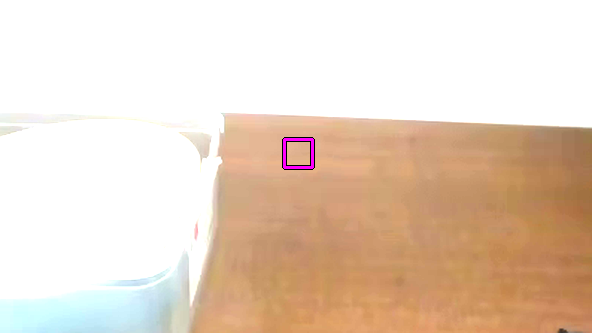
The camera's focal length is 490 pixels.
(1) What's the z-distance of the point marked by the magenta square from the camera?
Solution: 53.4 centimetres, roughly.
